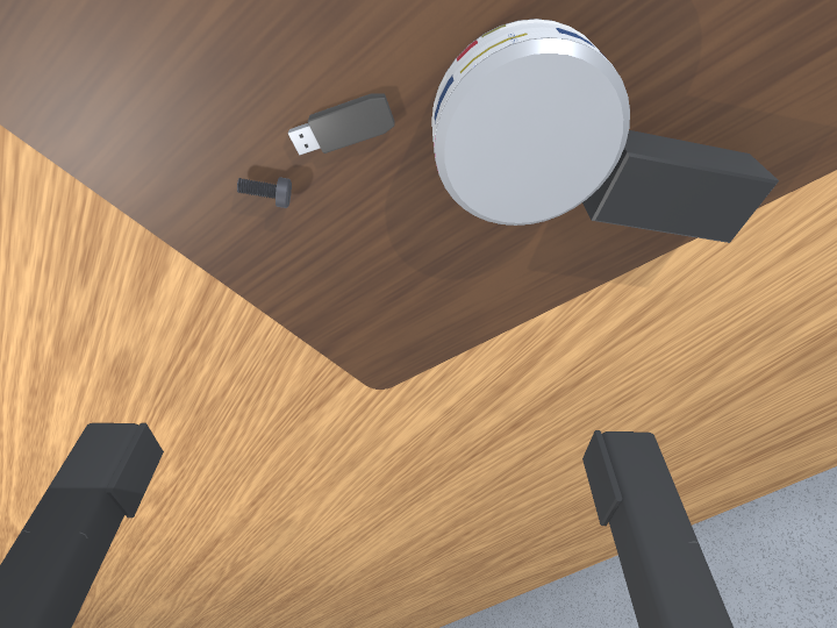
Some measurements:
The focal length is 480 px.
(1) How far across, left or right, is the spot at x=223, y=168 from the jaws? (in centimetres) Digits only. Positive means left.
Solution: 9.2
(2) How far is the plug located at x=344, y=125 beyond where the jaws currently end, along the gripper axis? (in centimetres) Digits only.
Solution: 16.7
(3) How far apart sideways are the gripper tips and the bolt located at x=267, y=190, and in what direction? (in centimetres) Digits only. Positive means left.
Solution: 6.8
(4) Is the block located at x=681, y=188 within a radius of 50 centimeters around the gripper fingertips? True or false?
Solution: true
